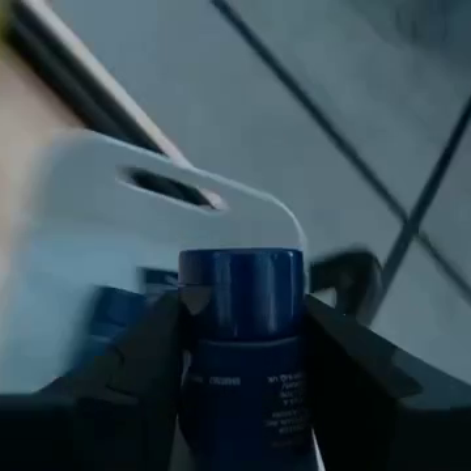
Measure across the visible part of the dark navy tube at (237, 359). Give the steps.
Actual size: about 2.4 cm
Edges: (191, 359), (305, 359)
Size in the image = 305 - 191 = 114 px
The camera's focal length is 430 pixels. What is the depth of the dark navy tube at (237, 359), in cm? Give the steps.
Depth = focal length * actual size / size in the image = 430 * 2.4 / 114 = 9.1 cm
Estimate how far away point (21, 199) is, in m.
0.25
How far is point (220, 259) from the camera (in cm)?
8.7
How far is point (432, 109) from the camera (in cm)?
234.1
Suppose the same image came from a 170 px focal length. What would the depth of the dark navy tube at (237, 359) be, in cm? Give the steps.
Depth = focal length * actual size / size in the image = 170 * 2.4 / 114 = 3.6 cm
